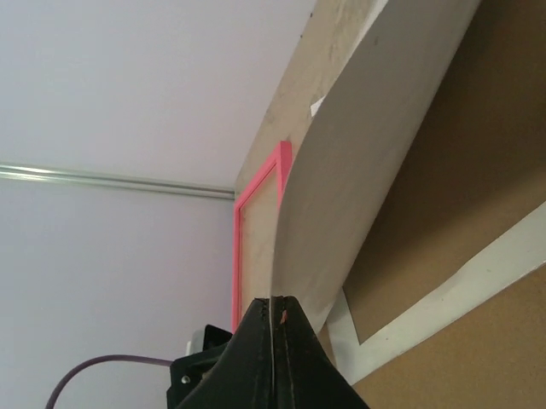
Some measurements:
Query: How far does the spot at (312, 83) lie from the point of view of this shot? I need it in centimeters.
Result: Close to 48.8 cm.
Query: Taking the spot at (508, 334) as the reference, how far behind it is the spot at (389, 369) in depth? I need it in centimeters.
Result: Looks like 8.7 cm.
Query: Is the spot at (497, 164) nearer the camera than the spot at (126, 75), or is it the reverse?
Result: Should be the spot at (497, 164).
